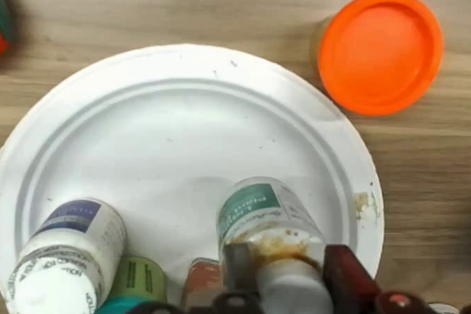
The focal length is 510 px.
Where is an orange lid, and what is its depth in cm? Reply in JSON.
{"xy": [381, 41], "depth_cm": 21.9}
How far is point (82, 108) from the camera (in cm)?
25.9
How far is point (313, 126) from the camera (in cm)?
25.9
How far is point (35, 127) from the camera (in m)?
0.26
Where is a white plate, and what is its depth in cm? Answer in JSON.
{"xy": [179, 118], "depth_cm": 27.7}
